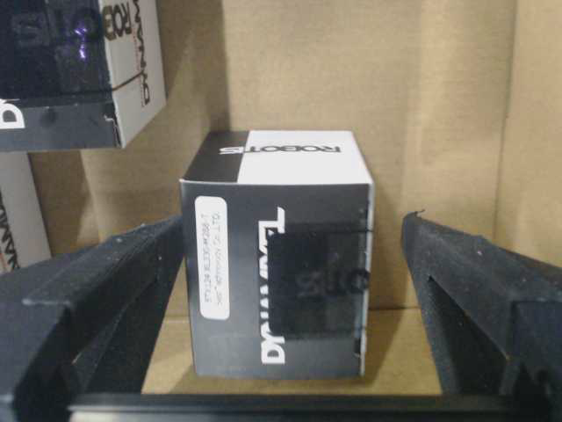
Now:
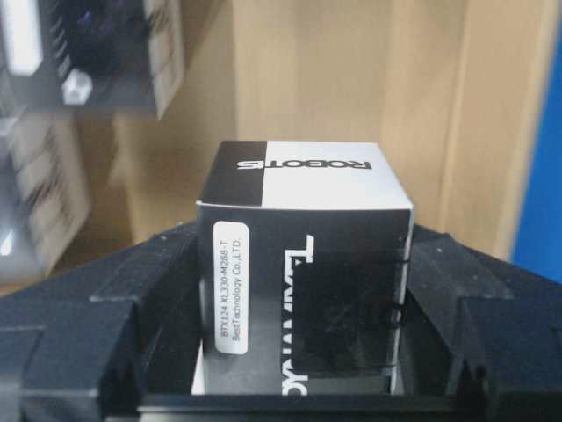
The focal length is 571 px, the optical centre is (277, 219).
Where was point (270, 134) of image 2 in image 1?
hidden
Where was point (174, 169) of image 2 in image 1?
[158, 210]
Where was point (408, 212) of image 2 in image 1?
moved
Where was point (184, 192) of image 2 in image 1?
hidden
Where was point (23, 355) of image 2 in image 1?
on the gripper
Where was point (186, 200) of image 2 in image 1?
hidden
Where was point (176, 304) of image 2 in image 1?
on the gripper
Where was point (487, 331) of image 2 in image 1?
on the gripper
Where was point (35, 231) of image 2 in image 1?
out of view
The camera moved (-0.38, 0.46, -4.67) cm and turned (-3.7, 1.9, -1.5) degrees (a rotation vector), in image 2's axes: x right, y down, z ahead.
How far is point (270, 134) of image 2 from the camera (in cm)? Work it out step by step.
Same point in image 1: hidden, so can't triangulate
Depth by eye ≈ 24.3 cm
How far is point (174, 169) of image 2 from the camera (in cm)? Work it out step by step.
Same point in image 1: (158, 210)
Lens distortion: small
Corrected for the turn = (158, 210) rotated by (3.7, -1.9, 1.5) degrees = (138, 169)
Shift in x = 138 − 174 = -36 px
Pixels from centre = 138 − 277 = -139 px
Depth = (focal length × move right − pixels from centre × move ahead) ÷ shift = (571 × (-0.38) − (-139) × (-4.67)) ÷ (-36) = (-216.98 − 649.13) ÷ (-36) = -866.11 ÷ (-36) = 24.1 cm
